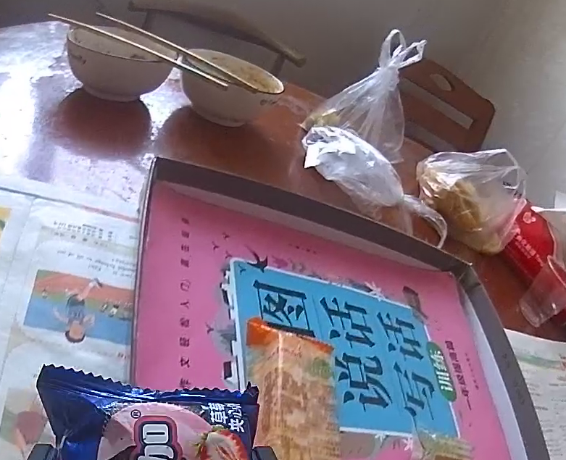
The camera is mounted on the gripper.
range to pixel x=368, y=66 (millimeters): 1401
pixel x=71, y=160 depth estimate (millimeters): 321
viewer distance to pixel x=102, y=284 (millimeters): 239
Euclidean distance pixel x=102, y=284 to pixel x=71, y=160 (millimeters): 134
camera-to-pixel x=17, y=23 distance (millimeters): 1036
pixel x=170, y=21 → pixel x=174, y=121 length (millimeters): 897
